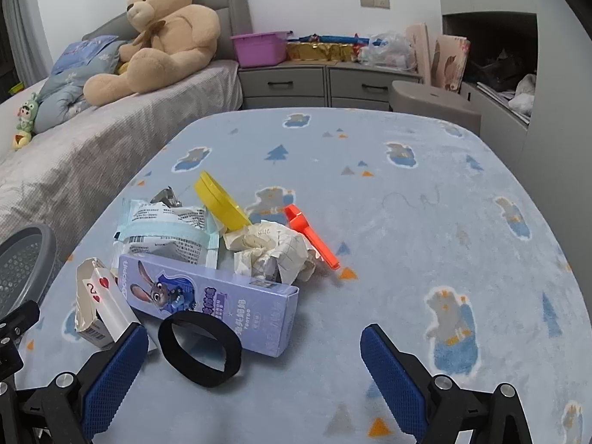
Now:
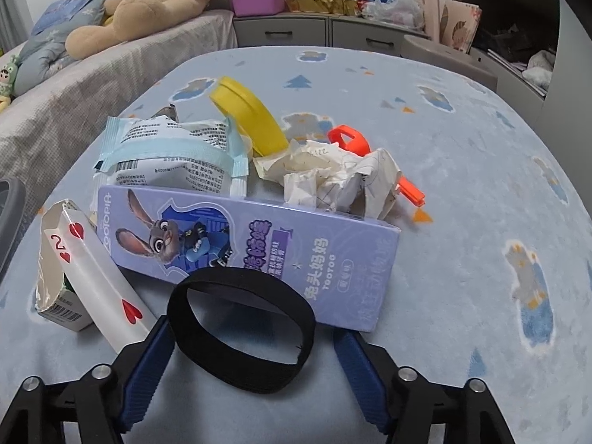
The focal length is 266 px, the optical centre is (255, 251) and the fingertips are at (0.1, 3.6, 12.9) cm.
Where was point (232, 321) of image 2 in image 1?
[200, 344]
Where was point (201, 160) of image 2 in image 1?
[185, 239]
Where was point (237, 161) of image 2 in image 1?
[211, 237]
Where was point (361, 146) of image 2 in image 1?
[300, 224]
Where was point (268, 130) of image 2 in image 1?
[232, 216]
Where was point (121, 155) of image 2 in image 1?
[132, 231]
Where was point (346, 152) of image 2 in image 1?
[285, 231]
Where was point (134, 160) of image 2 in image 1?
[141, 236]
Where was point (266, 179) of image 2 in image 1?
[231, 250]
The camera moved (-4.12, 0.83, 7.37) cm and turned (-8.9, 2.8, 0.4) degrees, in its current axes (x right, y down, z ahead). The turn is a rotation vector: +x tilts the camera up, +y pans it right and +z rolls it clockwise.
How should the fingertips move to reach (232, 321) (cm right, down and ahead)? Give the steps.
In image 1: (200, 344)
Lens distortion: too large to triangulate
Estimated depth: about 12.9 cm
Right of the camera = (x - centre x) * depth / focal length = (232 - 255) * 12.9 / 266 = -1.1 cm
Down from the camera = (y - centre y) * depth / focal length = (321 - 251) * 12.9 / 266 = 3.4 cm
Offset = (right, down, depth) - fingertips = (-1.1, 3.4, 12.9) - (0.1, 3.6, 12.9) = (-1.2, -0.2, 0.0) cm
Would the fingertips close on that exact spot? yes
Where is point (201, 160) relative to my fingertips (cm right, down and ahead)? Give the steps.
In image 1: (185, 239)
Lens distortion: too large to triangulate
Estimated depth: about 15.1 cm
Right of the camera: about -3.2 cm
Down from the camera: about -5.5 cm
Offset = (right, down, depth) - fingertips = (-3.2, -5.5, 15.1) - (0.1, 3.6, 12.9) = (-3.3, -9.1, 2.2) cm
Would the fingertips close on that exact spot? no
